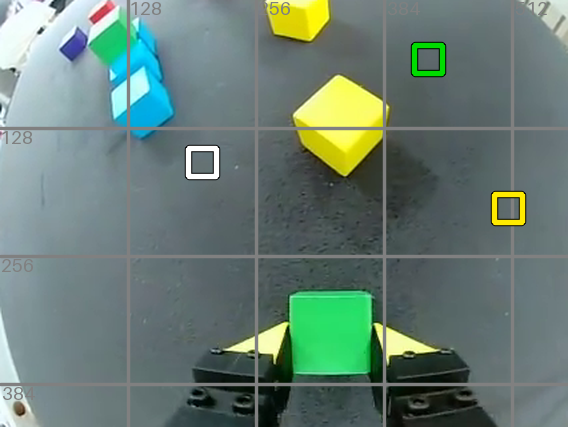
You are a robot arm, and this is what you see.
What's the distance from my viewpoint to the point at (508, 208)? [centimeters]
approx. 11.1 cm
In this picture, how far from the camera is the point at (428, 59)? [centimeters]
approx. 14.2 cm
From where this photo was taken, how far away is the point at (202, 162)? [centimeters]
approx. 15.7 cm
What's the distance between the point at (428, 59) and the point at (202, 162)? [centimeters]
approx. 15.4 cm
